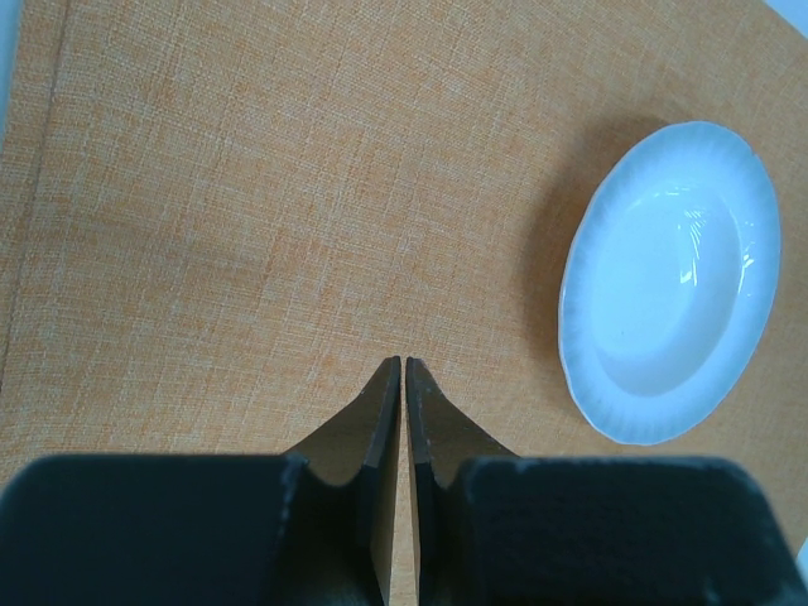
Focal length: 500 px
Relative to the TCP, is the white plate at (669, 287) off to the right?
yes
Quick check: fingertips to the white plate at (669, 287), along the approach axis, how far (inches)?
5.9
